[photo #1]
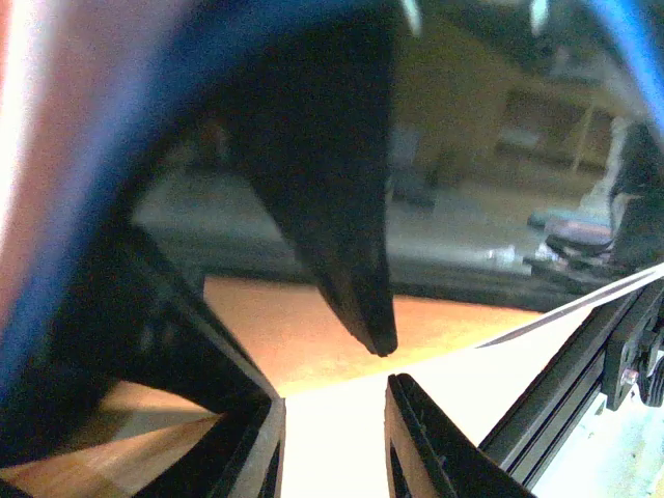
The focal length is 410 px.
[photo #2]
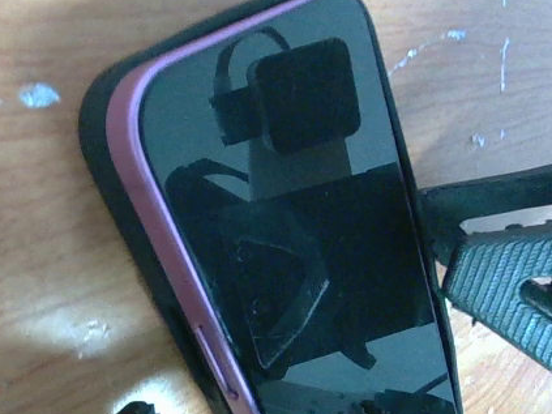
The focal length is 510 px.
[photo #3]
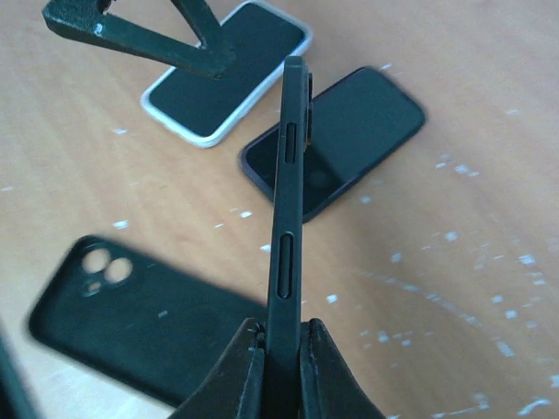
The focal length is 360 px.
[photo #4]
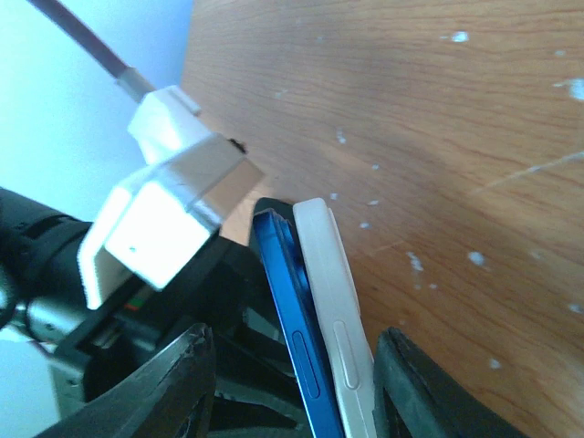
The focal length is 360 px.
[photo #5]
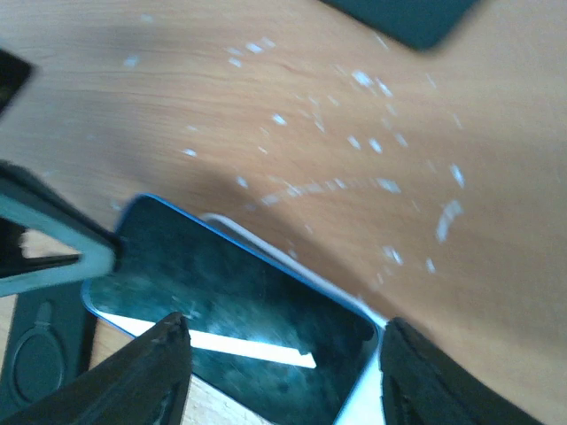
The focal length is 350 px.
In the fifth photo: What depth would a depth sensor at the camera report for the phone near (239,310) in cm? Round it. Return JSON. {"estimate_cm": 18}
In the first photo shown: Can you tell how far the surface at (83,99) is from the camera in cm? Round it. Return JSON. {"estimate_cm": 6}
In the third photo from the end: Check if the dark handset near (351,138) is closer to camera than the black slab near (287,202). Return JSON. {"estimate": false}
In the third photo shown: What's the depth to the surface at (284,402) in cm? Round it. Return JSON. {"estimate_cm": 7}
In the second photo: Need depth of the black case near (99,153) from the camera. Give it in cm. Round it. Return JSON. {"estimate_cm": 9}
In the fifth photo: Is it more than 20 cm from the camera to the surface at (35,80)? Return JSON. {"estimate": true}
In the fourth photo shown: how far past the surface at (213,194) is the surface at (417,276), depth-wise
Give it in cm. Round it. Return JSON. {"estimate_cm": 4}
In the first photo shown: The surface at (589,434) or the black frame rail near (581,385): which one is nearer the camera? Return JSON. {"estimate": "black frame rail near (581,385)"}
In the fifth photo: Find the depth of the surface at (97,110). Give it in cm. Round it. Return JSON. {"estimate_cm": 29}
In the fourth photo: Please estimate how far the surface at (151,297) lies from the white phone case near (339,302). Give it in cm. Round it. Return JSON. {"estimate_cm": 8}
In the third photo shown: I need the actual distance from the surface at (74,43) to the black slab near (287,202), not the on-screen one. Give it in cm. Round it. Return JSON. {"estimate_cm": 33}
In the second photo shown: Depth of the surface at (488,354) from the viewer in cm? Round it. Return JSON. {"estimate_cm": 21}
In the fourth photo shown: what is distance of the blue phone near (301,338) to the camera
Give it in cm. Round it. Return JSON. {"estimate_cm": 10}
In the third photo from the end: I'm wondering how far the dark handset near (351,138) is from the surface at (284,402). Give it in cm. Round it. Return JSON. {"estimate_cm": 24}
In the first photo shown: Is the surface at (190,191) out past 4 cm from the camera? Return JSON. {"estimate": true}
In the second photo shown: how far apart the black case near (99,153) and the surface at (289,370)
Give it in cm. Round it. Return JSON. {"estimate_cm": 6}
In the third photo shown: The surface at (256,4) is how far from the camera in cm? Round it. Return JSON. {"estimate_cm": 33}
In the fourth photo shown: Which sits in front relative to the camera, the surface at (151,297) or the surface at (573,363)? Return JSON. {"estimate": "surface at (573,363)"}
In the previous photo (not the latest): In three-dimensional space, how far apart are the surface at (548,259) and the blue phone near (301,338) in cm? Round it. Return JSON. {"estimate_cm": 7}
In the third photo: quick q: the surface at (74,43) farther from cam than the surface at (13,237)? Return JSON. {"estimate": true}
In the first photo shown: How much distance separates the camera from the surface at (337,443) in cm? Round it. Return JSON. {"estimate_cm": 12}
